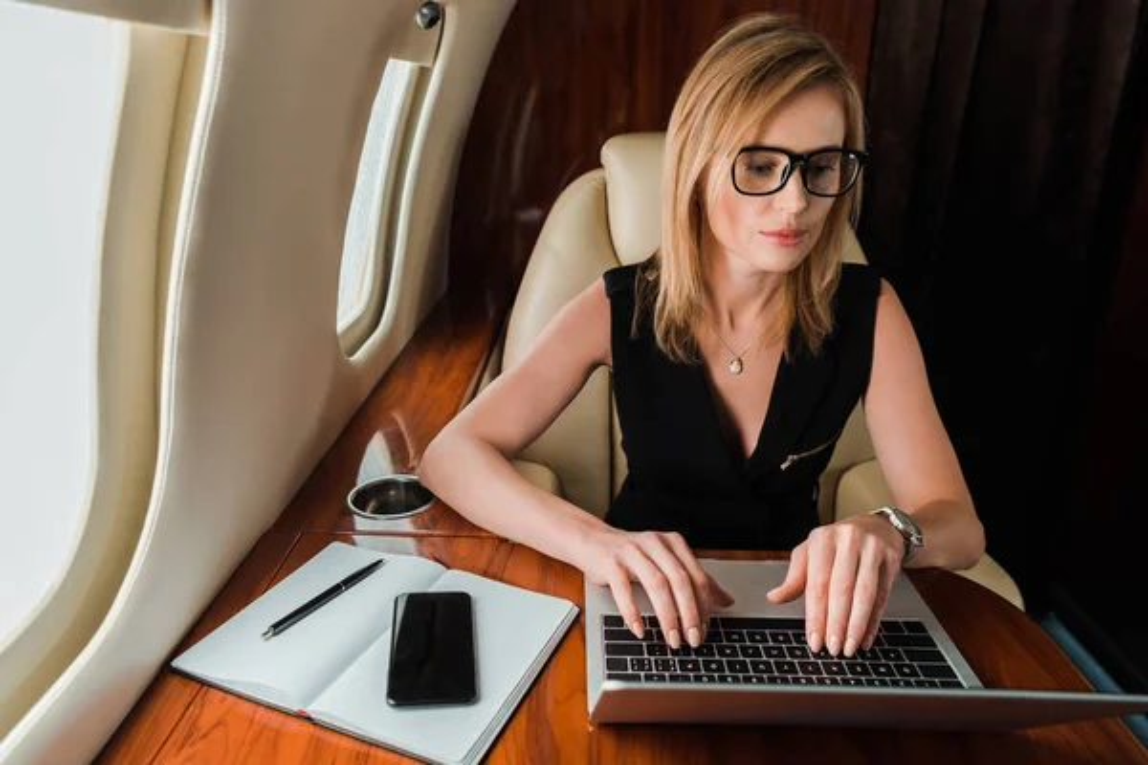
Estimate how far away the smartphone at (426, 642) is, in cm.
81.2
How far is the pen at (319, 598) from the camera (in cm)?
90.5
